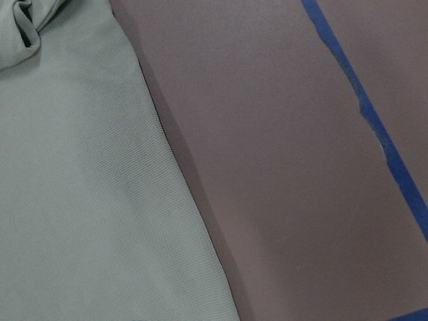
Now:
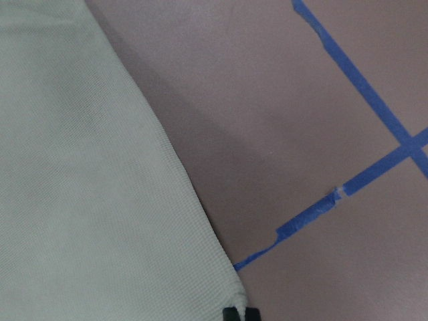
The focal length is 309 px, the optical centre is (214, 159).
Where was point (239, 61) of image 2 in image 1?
[286, 160]
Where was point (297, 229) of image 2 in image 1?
out of view
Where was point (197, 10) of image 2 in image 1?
[252, 92]
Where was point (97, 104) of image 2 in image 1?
[133, 172]
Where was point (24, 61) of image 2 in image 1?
[72, 110]
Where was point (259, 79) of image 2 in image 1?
[305, 185]
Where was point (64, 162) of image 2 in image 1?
[94, 224]
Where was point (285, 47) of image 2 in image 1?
[341, 155]
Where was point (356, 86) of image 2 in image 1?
[416, 220]
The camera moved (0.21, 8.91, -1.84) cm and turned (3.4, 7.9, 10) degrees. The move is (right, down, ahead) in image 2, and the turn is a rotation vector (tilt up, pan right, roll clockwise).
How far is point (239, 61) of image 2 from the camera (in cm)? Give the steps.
Same point in image 1: (286, 160)
Lens distortion: small
With the camera's turn undone = (286, 160) rotated by (-3.4, -7.9, -10) degrees = (243, 169)
Parallax in y = 169 - 61 = 108 px
Pixels from centre = 169 - 159 = 10 px
Depth = (focal length * move down - pixels from centre * move ahead) / parallax = (309 * 8.91 - 10 * (-1.84)) / 108 = (2753.19 - (-18.4)) / 108 = 2771.59 / 108 = 25.7 cm
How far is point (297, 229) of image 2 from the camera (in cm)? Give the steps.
Same point in image 1: out of view, so can't triangulate
Estimated depth ≈ 23.6 cm
